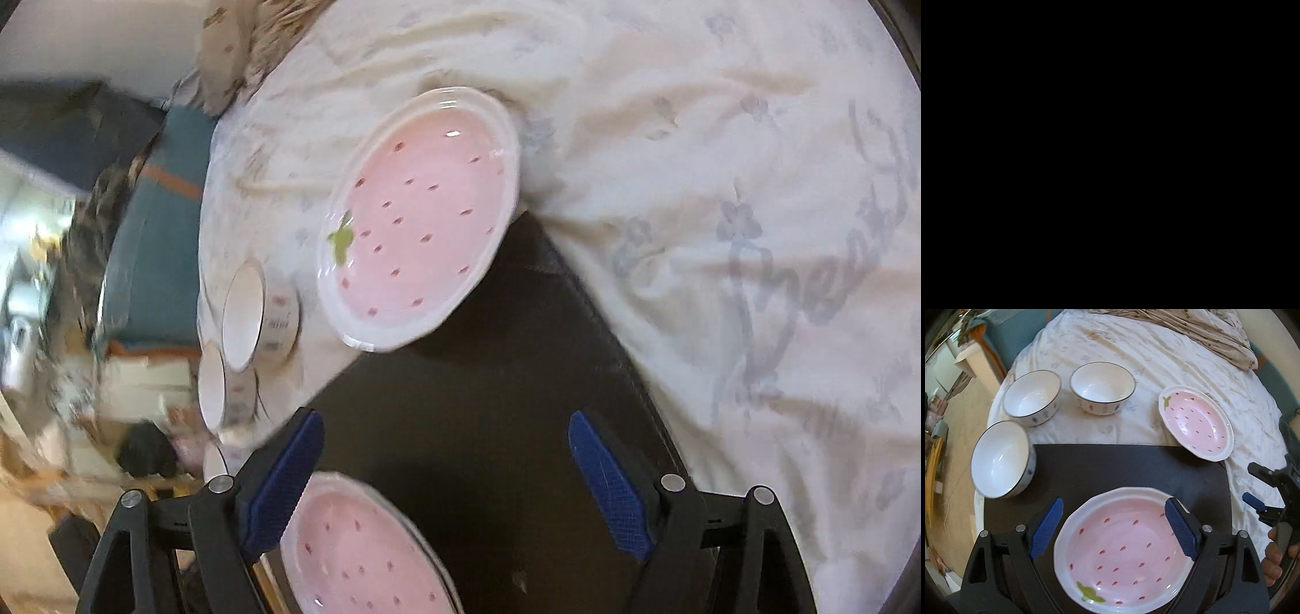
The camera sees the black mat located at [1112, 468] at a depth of 217 mm.
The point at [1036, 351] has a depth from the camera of 276 mm.
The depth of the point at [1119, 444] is 233 mm.
